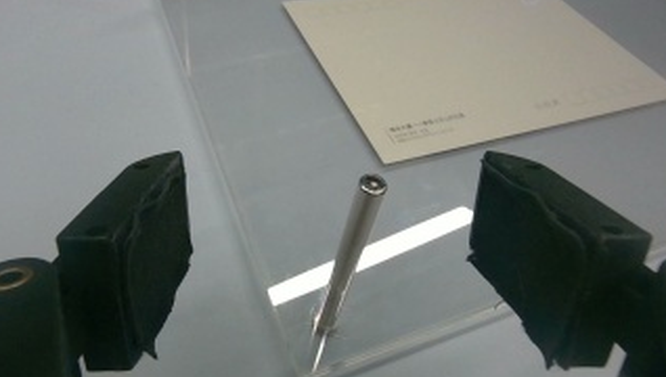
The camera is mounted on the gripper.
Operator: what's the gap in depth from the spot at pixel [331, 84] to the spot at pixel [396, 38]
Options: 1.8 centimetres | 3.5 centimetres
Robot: 3.5 centimetres
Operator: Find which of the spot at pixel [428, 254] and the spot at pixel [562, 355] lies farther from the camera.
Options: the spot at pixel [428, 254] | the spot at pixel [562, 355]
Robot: the spot at pixel [428, 254]
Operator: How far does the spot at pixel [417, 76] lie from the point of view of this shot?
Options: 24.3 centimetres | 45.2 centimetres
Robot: 24.3 centimetres
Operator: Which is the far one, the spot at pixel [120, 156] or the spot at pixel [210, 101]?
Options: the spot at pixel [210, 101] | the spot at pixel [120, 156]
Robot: the spot at pixel [210, 101]
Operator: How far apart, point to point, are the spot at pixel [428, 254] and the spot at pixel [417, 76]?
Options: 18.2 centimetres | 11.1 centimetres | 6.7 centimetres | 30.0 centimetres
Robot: 11.1 centimetres
